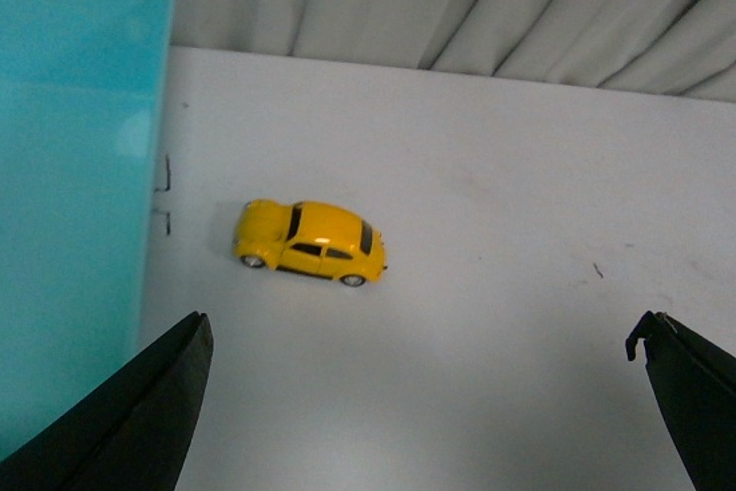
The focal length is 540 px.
Is the target, the yellow beetle toy at <313, 244>, left or right of where the fingers are? Answer: Left, that's it.
If we only count the gripper's forward direction, how far is the teal bin at <36, 212> from the fingertips? I need it in cm. Answer: Approx. 21.5 centimeters.
how far do the fingers have to go forward to get to the yellow beetle toy at <313, 244>
I need it in cm. Answer: 20.8 centimeters more.
Please say if the teal bin at <36, 212> is on the left or right of the tool. Answer: Left, no doubt.
